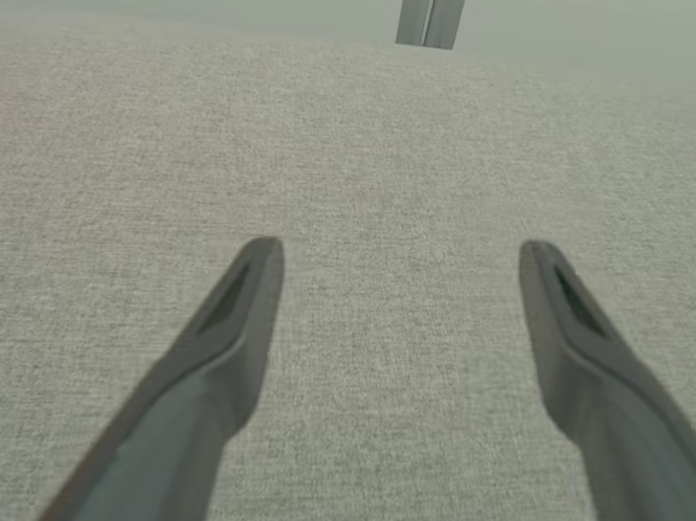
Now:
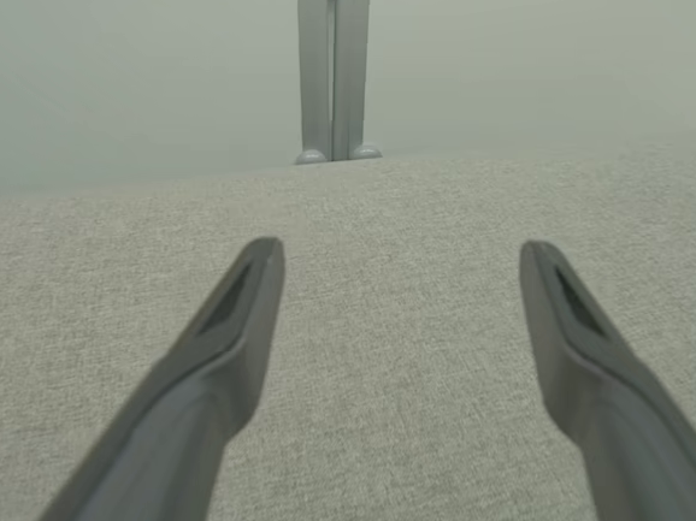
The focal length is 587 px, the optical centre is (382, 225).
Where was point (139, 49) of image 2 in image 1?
out of view
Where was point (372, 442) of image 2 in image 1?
[436, 225]
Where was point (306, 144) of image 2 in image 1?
[401, 36]
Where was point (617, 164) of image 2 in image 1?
[689, 94]
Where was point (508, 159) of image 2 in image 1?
[589, 71]
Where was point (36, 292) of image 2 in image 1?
[183, 82]
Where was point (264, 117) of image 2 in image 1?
[365, 10]
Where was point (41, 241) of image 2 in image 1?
[185, 49]
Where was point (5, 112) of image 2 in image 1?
out of view
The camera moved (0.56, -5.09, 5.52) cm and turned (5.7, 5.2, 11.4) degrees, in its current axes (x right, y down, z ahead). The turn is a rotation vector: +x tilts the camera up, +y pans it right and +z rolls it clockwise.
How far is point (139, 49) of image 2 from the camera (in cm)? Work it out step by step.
Same point in image 1: out of view, so can't triangulate
Depth ≈ 59.5 cm
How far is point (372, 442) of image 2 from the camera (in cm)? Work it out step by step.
Same point in image 1: (436, 225)
Lens distortion: small
Without the rotation = (436, 225) rotated by (-5.7, -5.2, -11.4) degrees = (388, 278)
Disparity in y = 278 - 442 = -164 px
Pixels from centre = 278 - 225 = 53 px
Depth = (focal length × move down - pixels from centre × move ahead) / disparity = (587 × (-5.09) - 53 × 5.52) / (-164) = (-2987.83 - 292.56) / (-164) = -3280.39 / (-164) = 20.0 cm
